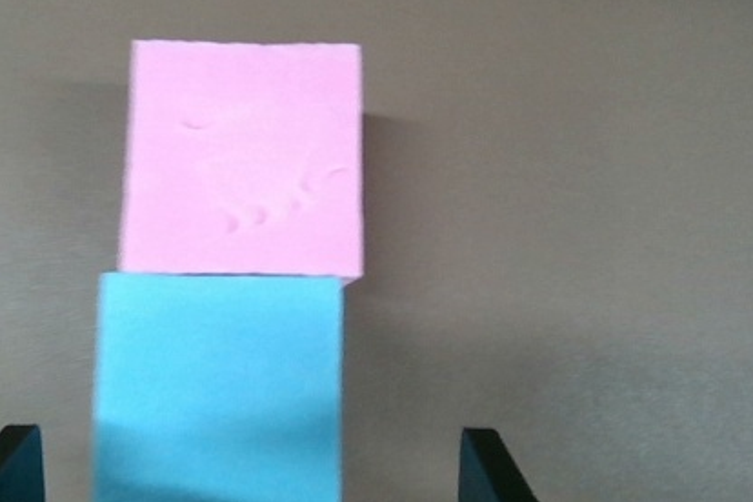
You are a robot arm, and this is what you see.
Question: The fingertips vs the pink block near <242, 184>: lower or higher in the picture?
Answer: Lower.

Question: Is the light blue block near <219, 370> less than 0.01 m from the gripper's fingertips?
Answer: No.

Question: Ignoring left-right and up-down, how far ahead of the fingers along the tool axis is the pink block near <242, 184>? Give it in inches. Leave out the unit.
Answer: 1.0

